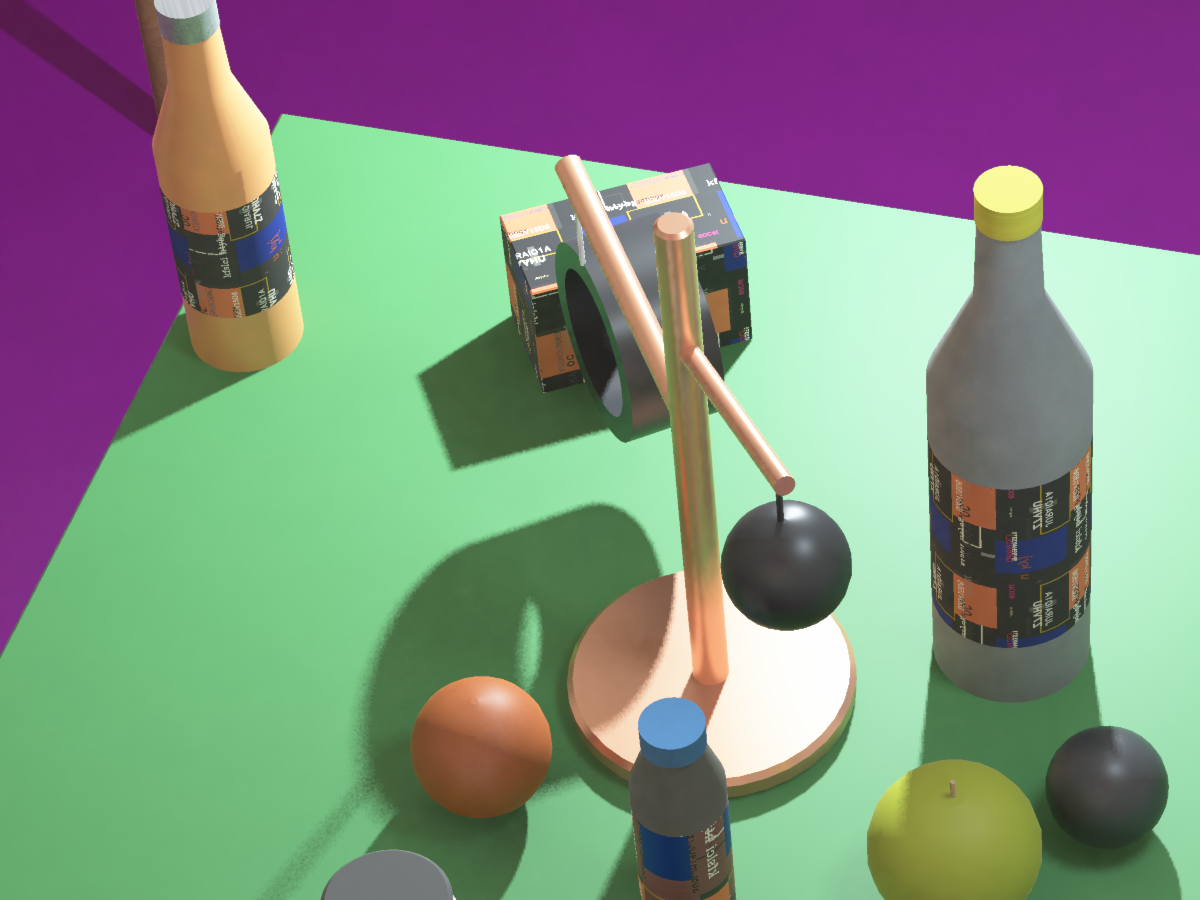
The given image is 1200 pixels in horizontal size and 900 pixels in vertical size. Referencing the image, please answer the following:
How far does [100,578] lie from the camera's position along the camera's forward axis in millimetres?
2149

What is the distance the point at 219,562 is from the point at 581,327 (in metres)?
0.22

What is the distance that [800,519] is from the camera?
182.4cm

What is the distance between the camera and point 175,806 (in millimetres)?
2044

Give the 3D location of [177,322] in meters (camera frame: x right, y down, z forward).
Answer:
(-0.225, -0.068, 2.273)

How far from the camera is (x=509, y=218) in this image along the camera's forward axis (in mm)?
2203

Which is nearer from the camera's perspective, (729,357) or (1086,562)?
(1086,562)

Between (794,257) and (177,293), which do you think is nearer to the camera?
(794,257)

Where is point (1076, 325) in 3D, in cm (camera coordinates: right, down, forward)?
(24.8, -6.5, 222.1)

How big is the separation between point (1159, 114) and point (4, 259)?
89.0 cm

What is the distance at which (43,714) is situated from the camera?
2.09 metres

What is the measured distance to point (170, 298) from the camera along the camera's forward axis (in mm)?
3218

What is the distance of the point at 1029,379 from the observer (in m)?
1.91

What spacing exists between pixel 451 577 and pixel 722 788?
0.27 m

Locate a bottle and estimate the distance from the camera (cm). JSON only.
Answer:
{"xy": [222, 200], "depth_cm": 215.5}

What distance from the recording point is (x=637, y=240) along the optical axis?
2058mm

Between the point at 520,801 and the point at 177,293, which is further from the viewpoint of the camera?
the point at 177,293

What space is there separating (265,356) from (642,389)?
0.905 feet
